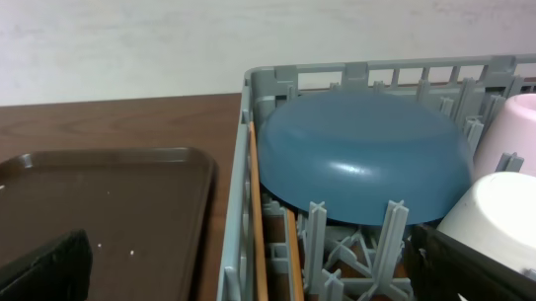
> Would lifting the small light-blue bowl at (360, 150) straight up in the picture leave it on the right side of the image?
yes
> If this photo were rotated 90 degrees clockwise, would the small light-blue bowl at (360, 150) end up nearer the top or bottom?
bottom
